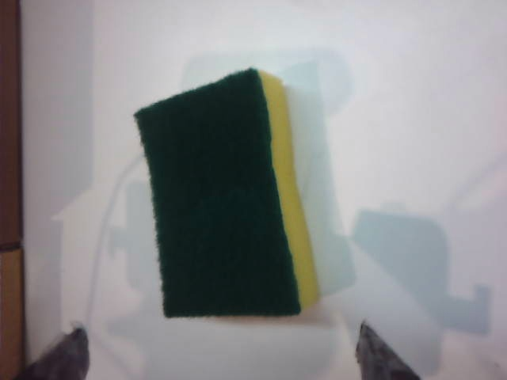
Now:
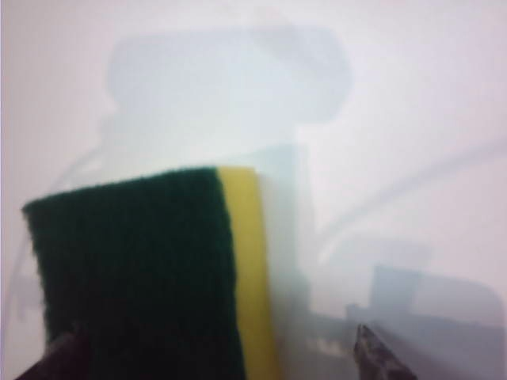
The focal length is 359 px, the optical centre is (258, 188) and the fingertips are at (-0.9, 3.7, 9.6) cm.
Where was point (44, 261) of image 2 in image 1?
[148, 149]
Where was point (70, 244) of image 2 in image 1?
[166, 134]
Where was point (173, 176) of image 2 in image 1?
[231, 78]
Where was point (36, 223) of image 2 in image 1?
[143, 124]
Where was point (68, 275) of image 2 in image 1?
[165, 156]
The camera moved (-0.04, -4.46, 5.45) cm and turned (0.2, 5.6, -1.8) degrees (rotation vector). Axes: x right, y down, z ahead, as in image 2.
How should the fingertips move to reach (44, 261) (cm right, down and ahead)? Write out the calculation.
In image 1: (148, 149)
Lens distortion: small
With the camera's turn undone = (148, 149) rotated by (-0.2, -5.6, 1.8) degrees = (110, 145)
Shift in y = 145 − 261 = -116 px
Pixels from centre = 145 − 188 = -43 px
Depth = (focal length × move down − pixels from centre × move ahead) ÷ shift = (359 × (-4.46) − (-43) × 5.45) ÷ (-116) = (-1601.14 − (-234.35)) ÷ (-116) = -1366.79 ÷ (-116) = 11.8 cm
Right of the camera = (x − centre x) × depth ÷ focal length = (44 − 258) × 11.8 ÷ 359 = -7.0 cm
Down from the camera = (y − centre y) × depth ÷ focal length = (261 − 188) × 11.8 ÷ 359 = 2.4 cm
Offset = (right, down, depth) − fingertips = (-7.0, 2.4, 11.8) − (-0.9, 3.7, 9.6) = (-6.1, -1.3, 2.2) cm
If I closed now, would that point be between the fingertips? no
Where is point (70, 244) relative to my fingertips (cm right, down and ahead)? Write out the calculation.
In image 1: (166, 134)
Lens distortion: small
With the camera's turn undone = (166, 134) rotated by (-0.2, -5.6, 1.8) degrees = (129, 130)
Shift in y = 130 − 244 = -114 px
Pixels from centre = 130 − 188 = -58 px
Depth = (focal length × move down − pixels from centre × move ahead) ÷ shift = (359 × (-4.46) − (-58) × 5.45) ÷ (-114) = (-1601.14 − (-316.1)) ÷ (-114) = -1285.04 ÷ (-114) = 11.3 cm
Right of the camera = (x − centre x) × depth ÷ focal length = (70 − 258) × 11.3 ÷ 359 = -5.9 cm
Down from the camera = (y − centre y) × depth ÷ focal length = (244 − 188) × 11.3 ÷ 359 = 1.8 cm
Offset = (right, down, depth) − fingertips = (-5.9, 1.8, 11.3) − (-0.9, 3.7, 9.6) = (-5.0, -1.9, 1.7) cm
If I closed now, would that point be between the fingertips? no
